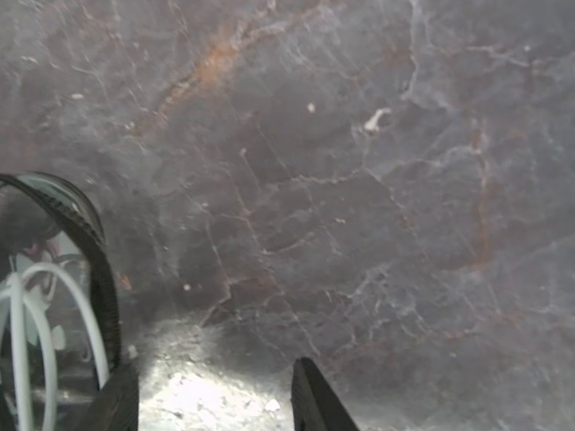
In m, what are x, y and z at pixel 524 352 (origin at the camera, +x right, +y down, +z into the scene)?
(0.067, 0.037, 0.123)

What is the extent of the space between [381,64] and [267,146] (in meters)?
0.042

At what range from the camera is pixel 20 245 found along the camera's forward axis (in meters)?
0.119

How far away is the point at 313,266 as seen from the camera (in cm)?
12.0

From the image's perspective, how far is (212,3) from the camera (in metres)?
0.113

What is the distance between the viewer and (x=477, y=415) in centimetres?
12.4

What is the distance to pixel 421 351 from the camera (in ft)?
0.403

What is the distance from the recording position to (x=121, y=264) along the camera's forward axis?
0.120m

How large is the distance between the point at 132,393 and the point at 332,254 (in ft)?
0.238

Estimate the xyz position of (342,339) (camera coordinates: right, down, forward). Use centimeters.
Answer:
(1.6, 3.8, 12.2)

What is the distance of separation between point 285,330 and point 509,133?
88 millimetres

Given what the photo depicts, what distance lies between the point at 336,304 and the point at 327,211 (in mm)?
29

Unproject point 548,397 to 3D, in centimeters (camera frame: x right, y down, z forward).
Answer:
(7.3, 4.9, 12.4)

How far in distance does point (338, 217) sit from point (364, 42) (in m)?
0.053

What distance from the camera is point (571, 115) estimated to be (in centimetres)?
11.8

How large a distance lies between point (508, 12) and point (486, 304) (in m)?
0.081

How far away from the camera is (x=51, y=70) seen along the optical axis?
114 mm

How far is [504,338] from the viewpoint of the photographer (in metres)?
0.122
